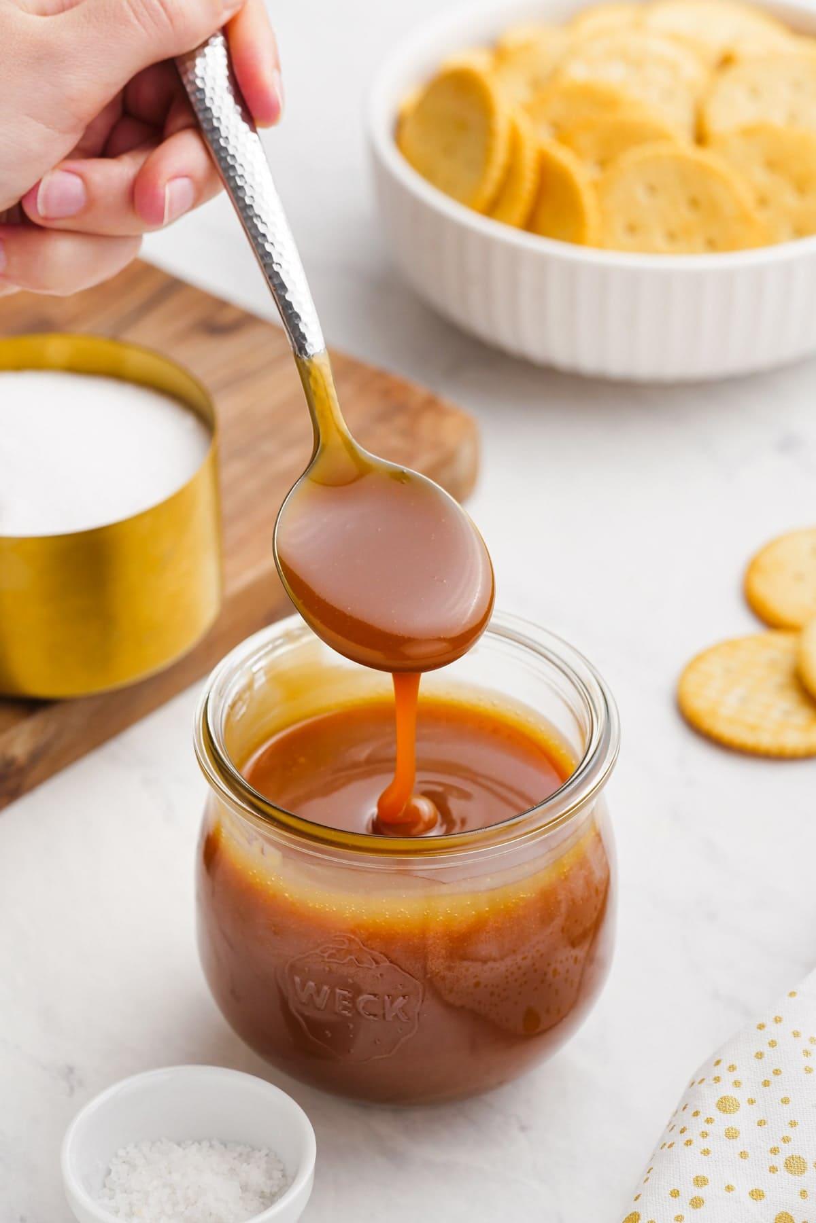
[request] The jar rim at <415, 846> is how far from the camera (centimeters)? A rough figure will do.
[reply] It's 41 cm away.
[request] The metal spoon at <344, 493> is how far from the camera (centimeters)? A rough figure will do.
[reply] It's 46 cm away.
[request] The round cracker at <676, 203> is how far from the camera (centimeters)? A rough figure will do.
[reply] It's 65 cm away.
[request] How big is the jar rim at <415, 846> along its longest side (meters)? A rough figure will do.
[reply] close to 0.08 m
